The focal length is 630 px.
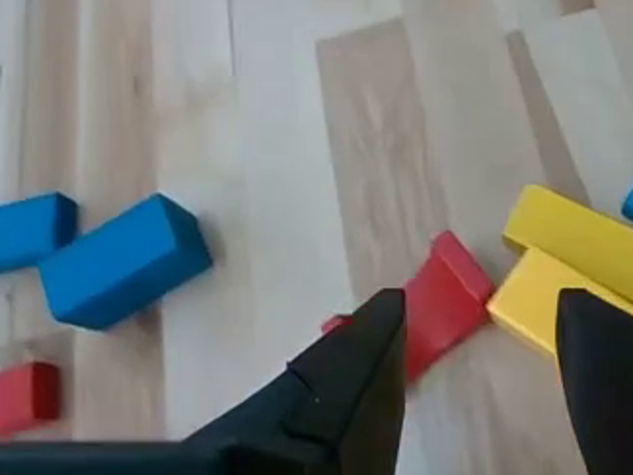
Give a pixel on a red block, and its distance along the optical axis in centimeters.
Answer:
[445, 304], 23.5 centimeters

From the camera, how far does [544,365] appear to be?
229mm

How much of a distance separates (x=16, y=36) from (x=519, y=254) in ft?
1.01

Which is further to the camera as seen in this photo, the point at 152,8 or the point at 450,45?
the point at 152,8

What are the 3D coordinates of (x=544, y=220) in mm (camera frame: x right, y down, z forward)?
(87, -6, 230)

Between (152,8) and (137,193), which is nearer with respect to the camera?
(137,193)

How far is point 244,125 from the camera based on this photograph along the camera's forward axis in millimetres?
311

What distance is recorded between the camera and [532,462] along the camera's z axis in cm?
22.1

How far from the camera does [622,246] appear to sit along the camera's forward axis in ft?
0.71

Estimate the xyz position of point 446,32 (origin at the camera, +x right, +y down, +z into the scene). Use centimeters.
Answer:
(6.2, -9.7, 28.9)

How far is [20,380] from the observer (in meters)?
0.29

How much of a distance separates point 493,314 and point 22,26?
12.59 inches

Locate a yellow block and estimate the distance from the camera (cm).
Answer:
(606, 254), 21.8 cm

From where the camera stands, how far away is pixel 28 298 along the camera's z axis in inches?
12.64

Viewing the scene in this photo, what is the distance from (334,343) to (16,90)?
0.34m

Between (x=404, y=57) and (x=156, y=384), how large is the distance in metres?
0.18

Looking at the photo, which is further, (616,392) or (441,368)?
(441,368)

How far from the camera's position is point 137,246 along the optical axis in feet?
0.90

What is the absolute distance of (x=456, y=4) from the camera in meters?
0.29
